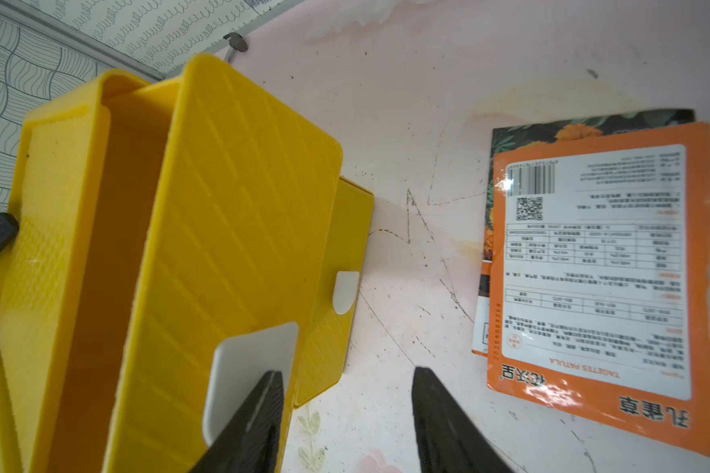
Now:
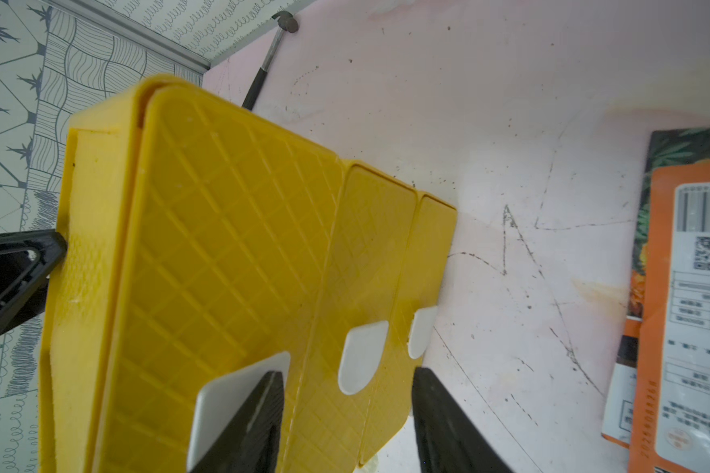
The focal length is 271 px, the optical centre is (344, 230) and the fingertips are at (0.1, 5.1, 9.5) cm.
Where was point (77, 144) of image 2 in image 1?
[31, 137]
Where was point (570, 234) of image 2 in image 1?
[449, 207]
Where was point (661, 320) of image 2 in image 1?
[502, 259]
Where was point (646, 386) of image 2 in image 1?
[495, 308]
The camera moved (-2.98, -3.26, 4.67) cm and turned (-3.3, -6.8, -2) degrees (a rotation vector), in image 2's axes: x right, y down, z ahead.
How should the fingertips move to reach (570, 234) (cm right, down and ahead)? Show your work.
Match in image 1: (449, 207)
Lens distortion: small
Without the rotation = (449, 207) rotated by (3.3, 6.8, 2) degrees = (490, 194)
Parallax in x = 490 - 570 = -80 px
Pixels from centre = 490 - 344 = 146 px
Depth = (focal length × move right - pixels from centre × move ahead) / parallax = (271 × (-2.98) - 146 × 4.67) / (-80) = (-807.58 - 681.82) / (-80) = -1489.4 / (-80) = 18.6 cm
Right of the camera = (x - centre x) × depth / focal length = (570 - 344) × 18.6 / 271 = 15.5 cm
Down from the camera = (y - centre y) × depth / focal length = (234 - 230) × 18.6 / 271 = 0.3 cm
Offset = (right, down, depth) - fingertips = (15.5, 0.3, 18.6) - (0.1, 5.1, 9.5) = (15.4, -4.8, 9.1) cm
Between the fingers? no
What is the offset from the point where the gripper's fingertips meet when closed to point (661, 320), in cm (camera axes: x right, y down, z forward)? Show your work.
Match in image 1: (502, 259)
Lens distortion: small
Without the rotation = (502, 259) rotated by (3.3, 6.8, 2) degrees = (547, 251)
Parallax in x = 547 - 661 = -114 px
Pixels from centre = 547 - 344 = 203 px
Depth = (focal length × move right - pixels from centre × move ahead) / parallax = (271 × (-2.98) - 203 × 4.67) / (-114) = (-807.58 - 948.01) / (-114) = -1755.59 / (-114) = 15.4 cm
Right of the camera ≈ 18.1 cm
Down from the camera ≈ 4.8 cm
Offset = (right, down, depth) - fingertips = (18.1, 4.8, 15.4) - (0.1, 5.1, 9.5) = (18.0, -0.3, 5.9) cm
Between the fingers? no
